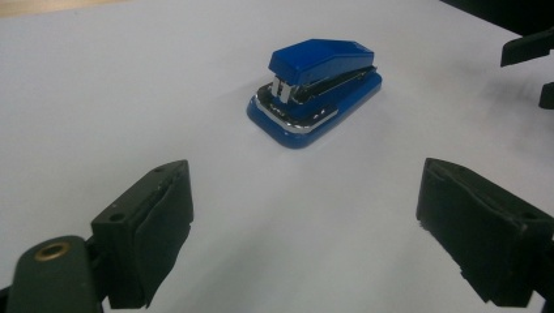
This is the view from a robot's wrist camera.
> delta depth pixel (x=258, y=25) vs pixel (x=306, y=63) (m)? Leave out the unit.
0.136
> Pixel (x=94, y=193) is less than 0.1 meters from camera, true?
Nope
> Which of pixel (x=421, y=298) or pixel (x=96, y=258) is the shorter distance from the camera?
pixel (x=96, y=258)
